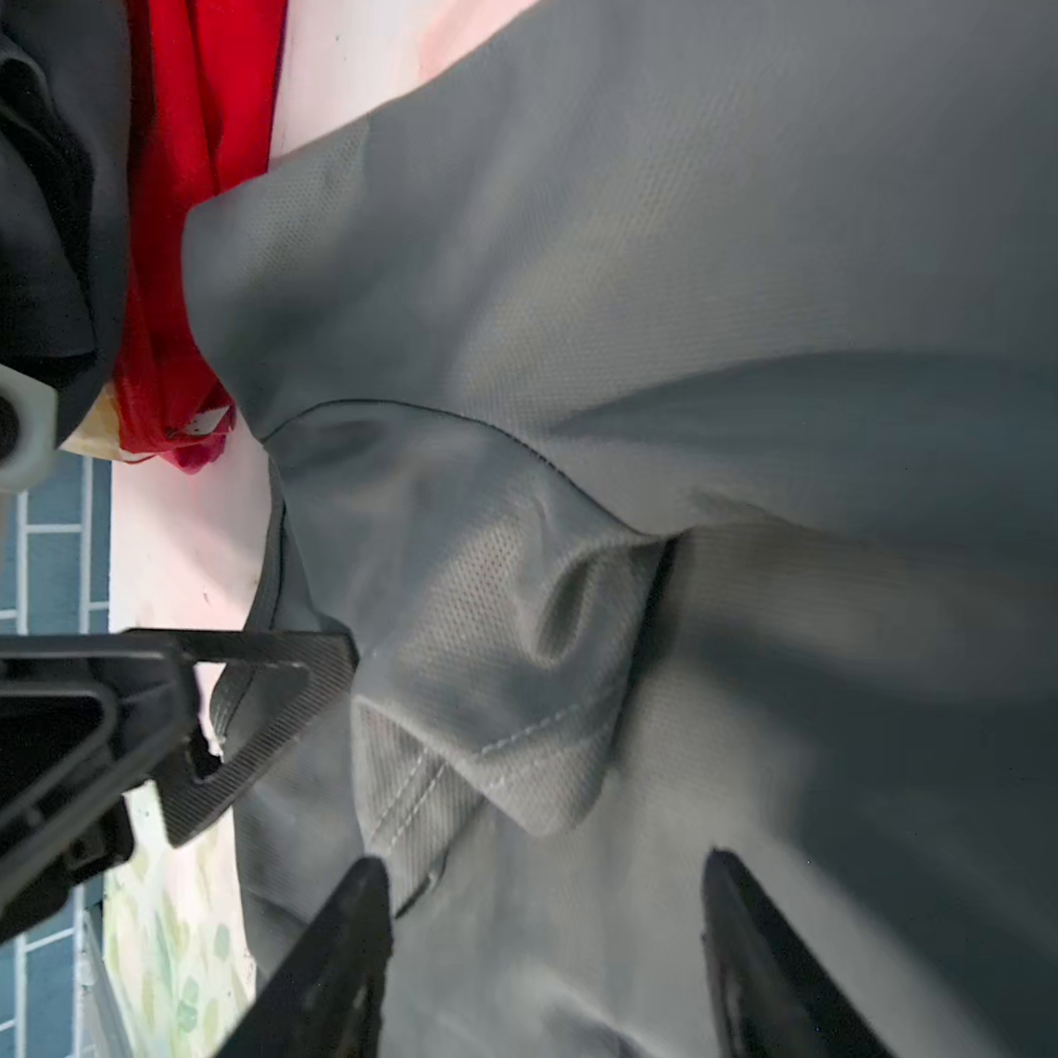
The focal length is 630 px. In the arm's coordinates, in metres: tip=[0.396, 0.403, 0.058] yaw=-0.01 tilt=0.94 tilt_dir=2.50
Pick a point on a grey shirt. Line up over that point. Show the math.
Grey shirt: pixel (476, 718)
Where the gripper would land: (674, 812)
Error right in the image ≈ -0.029 m
Error up in the image ≈ 0.016 m
Image right, in the arm's axes = (cos(yaw), sin(yaw)) = (cos(-0.01), sin(-0.01)) = (1.000, -0.010)
Image up, in the arm's axes = (-sin(yaw), cos(yaw)) = (0.010, 1.000)
Move = error right × image right + error up × image up = -0.029 × (1.000, -0.010) + 0.016 × (0.010, 1.000) = (-0.029, 0.016) m
Target = tip + move = (0.396, 0.403) + (-0.029, 0.016) = (0.367, 0.419) m
Length of the move = √((-0.029)² + 0.016²) = 0.033 m
Lined up before moving (within 0.02 m)? 0.033 ≥ 0.02, so no
